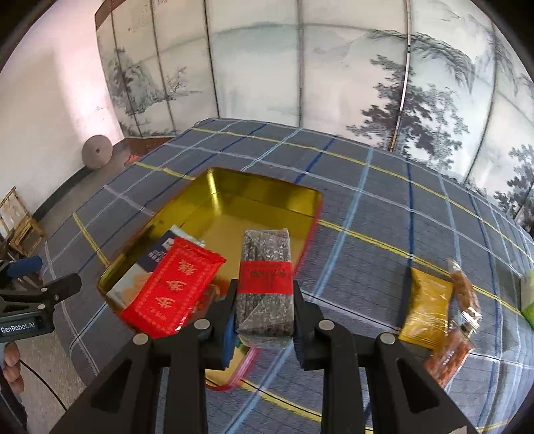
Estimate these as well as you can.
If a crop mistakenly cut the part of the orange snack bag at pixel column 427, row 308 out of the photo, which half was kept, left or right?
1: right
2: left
2
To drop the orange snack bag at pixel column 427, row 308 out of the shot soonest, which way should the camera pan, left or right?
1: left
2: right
1
